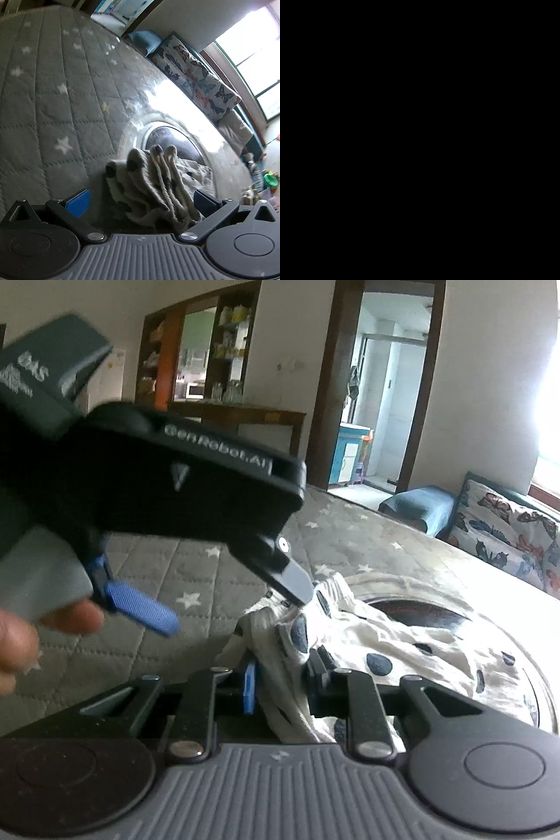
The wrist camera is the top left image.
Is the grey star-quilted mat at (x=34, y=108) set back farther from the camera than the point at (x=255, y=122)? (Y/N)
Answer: N
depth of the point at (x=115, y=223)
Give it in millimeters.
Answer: Approximately 164 mm.
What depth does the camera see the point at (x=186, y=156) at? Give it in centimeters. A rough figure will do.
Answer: The camera is 34 cm from the point at (x=186, y=156).
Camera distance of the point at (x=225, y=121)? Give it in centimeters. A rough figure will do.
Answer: About 177 cm.
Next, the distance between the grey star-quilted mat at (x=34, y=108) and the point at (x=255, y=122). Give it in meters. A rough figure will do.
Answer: Roughly 3.16 m in a straight line.
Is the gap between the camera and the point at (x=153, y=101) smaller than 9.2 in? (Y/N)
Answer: N
